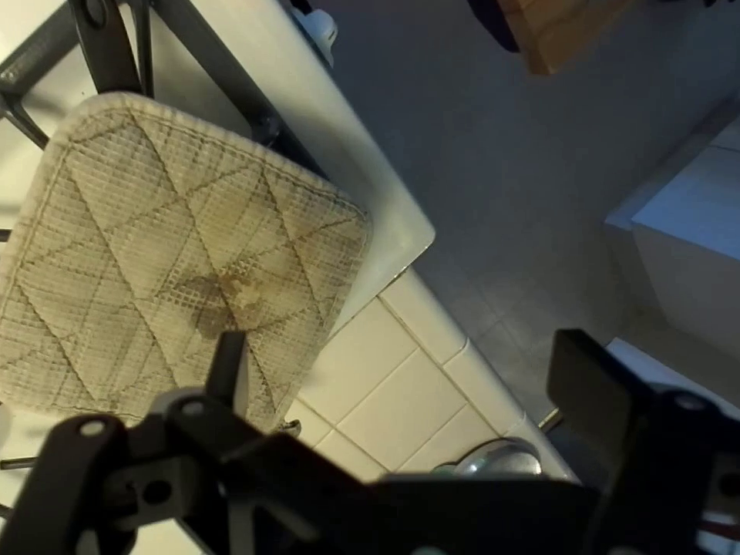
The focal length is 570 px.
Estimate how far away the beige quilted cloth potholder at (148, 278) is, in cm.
33.3
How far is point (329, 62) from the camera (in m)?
0.439
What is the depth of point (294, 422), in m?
0.504
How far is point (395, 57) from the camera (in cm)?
139.9
